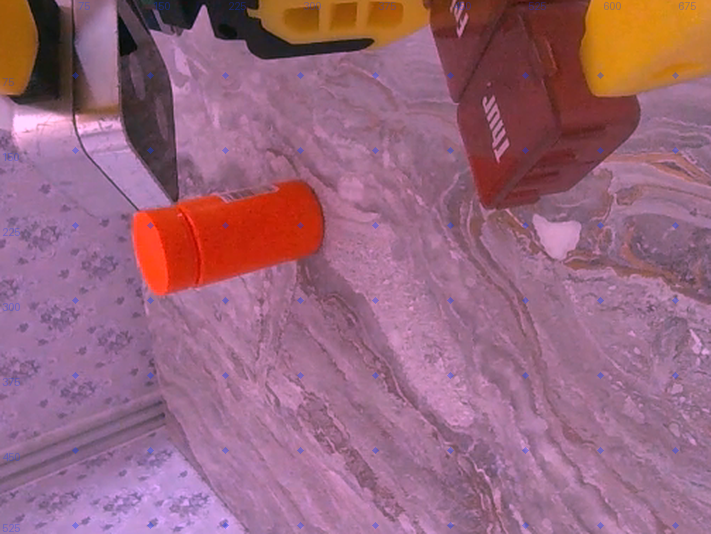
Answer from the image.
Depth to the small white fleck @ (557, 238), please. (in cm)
23.6
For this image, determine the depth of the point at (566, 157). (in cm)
11.0
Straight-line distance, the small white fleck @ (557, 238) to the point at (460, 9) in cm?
13.4
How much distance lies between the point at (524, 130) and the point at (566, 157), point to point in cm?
1.0
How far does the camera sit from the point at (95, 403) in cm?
78.5
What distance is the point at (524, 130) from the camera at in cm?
10.7
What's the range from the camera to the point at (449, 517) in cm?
33.6
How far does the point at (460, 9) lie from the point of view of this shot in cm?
12.6
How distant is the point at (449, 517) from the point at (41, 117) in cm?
31.7
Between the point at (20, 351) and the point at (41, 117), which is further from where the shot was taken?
point at (20, 351)
